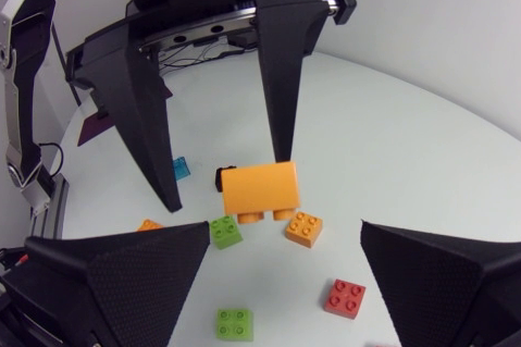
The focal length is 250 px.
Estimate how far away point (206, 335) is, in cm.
19.8
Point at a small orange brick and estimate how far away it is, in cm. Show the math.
Pixel: (304, 227)
Edges: (297, 241), (310, 215)
Apparent span = √((310 − 297)² + (241 − 215)²) = 29 px
Real span ≈ 3.4 cm
Distance = focal length × real span ÷ apparent span = 250 × 3.4 ÷ 29 = 29.3 cm
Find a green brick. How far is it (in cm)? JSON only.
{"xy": [234, 319], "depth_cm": 19.6}
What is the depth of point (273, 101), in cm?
9.5
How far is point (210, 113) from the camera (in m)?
0.549
